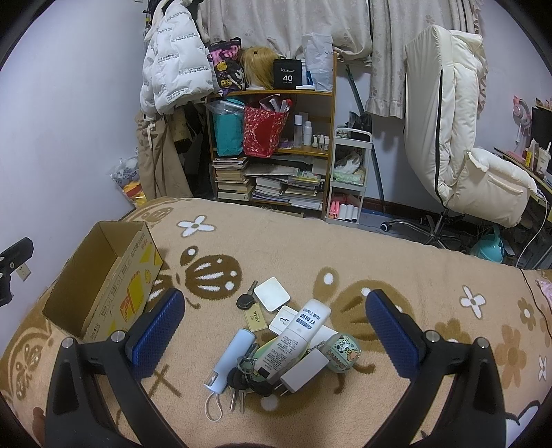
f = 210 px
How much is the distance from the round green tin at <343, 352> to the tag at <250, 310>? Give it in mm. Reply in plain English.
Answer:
roughly 166 mm
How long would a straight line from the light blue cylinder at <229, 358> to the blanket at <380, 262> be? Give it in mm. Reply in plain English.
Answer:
Around 354 mm.
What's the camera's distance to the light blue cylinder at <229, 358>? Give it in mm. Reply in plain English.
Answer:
It's 252 mm away.
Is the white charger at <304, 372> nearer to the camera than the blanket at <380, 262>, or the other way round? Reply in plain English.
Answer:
The white charger is closest.
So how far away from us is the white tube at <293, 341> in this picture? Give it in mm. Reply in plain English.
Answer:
I'd say 264 mm.
